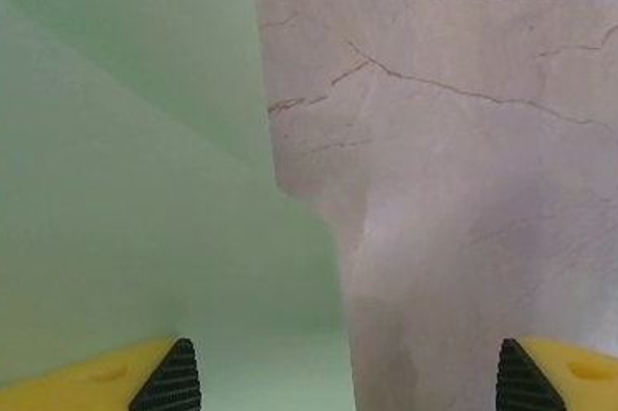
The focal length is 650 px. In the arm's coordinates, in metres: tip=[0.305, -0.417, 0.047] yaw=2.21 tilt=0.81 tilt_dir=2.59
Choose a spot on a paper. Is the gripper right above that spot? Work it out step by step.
Paper: pixel (37, 207)
Going straight down, the gripper lands at: (224, 303)
Offset right in the picture: about -0.029 m
Offset up in the picture: about 0.024 m
Picture right, in the arm's axes = (cos(yaw), sin(yaw)) = (cos(2.21), sin(2.21)) = (-0.597, 0.803)
Picture up, in the arm's axes = (-sin(yaw), cos(yaw)) = (-0.803, -0.597)
Move = offset right * picture right + offset up * picture up = -0.029 * (-0.597, 0.803) + 0.024 * (-0.803, -0.597) = (-0.002, -0.038) m
New position = tip + move = (0.305, -0.417) + (-0.002, -0.038) = (0.303, -0.455) m
Distance to move = sqrt((-0.002)^2 + (-0.038)^2) = 0.038 m
Lined up (within 0.02 m)? 0.038 >= 0.02, so no
